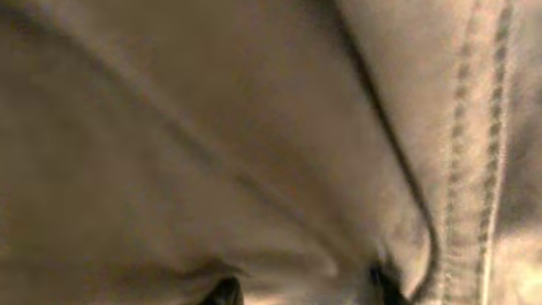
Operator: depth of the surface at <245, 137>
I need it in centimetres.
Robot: Roughly 8.6 cm from the viewpoint.
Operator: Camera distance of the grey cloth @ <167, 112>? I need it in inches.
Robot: Maybe 3.3 in.
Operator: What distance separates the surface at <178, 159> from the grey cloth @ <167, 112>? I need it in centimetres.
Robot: About 1.1 cm.
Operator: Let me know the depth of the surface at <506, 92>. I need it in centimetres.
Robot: I'd say 8.1 cm.
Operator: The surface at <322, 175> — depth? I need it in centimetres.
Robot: Approximately 8.7 cm.
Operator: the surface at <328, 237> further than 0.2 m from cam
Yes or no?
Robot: no
